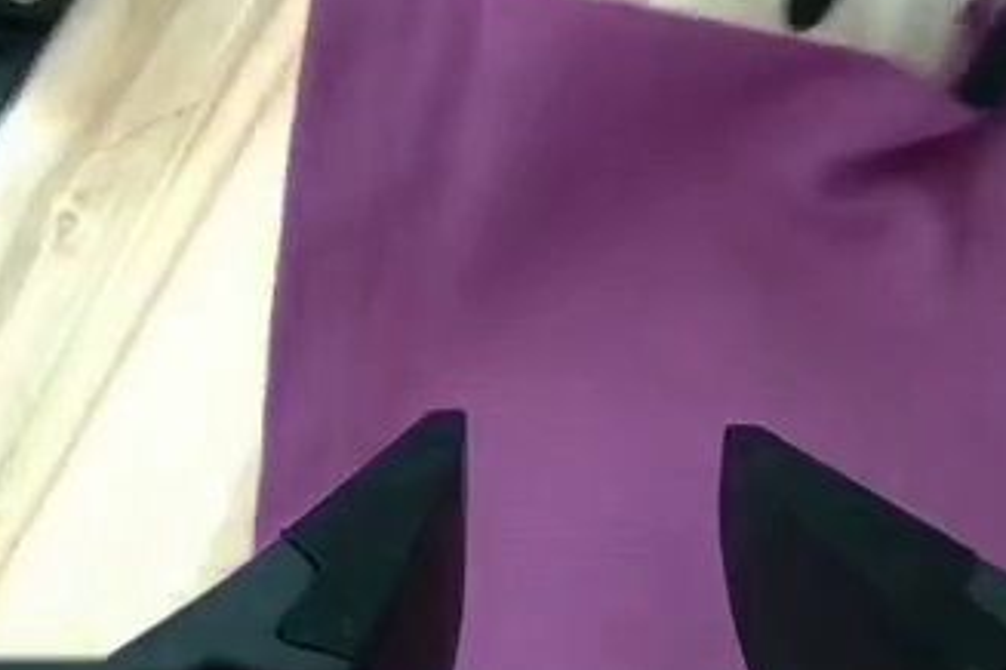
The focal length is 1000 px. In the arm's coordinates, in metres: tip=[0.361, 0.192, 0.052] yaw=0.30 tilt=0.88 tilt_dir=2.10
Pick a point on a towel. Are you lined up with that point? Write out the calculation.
Towel: at (592, 496)
Spot straight below the gripper: (660, 559)
Offset right in the image ≈ -0.010 m
Offset up in the image ≈ 0.011 m
Image right, in the arm's axes = (cos(yaw), sin(yaw)) = (cos(0.30), sin(0.30)) = (0.955, 0.296)
Image up, in the arm's axes = (-sin(yaw), cos(yaw)) = (-0.296, 0.955)
Move = offset right · image right + offset up · image up = -0.010 · (0.955, 0.296) + 0.011 · (-0.296, 0.955) = (-0.013, 0.008) m
New position = tip + move = (0.361, 0.192) + (-0.013, 0.008) = (0.348, 0.200) m
Length of the move = √((-0.013)² + 0.008²) = 0.015 m
Lined up (within 0.02 m)? 0.015 < 0.02, so yes
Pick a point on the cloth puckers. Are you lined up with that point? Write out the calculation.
Cloth puckers: at (927, 170)
Spot straight below the gripper: (660, 559)
Offset right in the image ≈ 0.050 m
Offset up in the image ≈ 0.061 m
Image right, in the arm's axes = (cos(yaw), sin(yaw)) = (cos(0.30), sin(0.30)) = (0.955, 0.296)
Image up, in the arm's axes = (-sin(yaw), cos(yaw)) = (-0.296, 0.955)
Move = offset right · image right + offset up · image up = 0.050 · (0.955, 0.296) + 0.061 · (-0.296, 0.955) = (0.030, 0.073) m
New position = tip + move = (0.361, 0.192) + (0.030, 0.073) = (0.391, 0.265) m
Length of the move = √(0.030² + 0.073²) = 0.079 m
Lined up (within 0.02 m)? 0.079 ≥ 0.02, so no
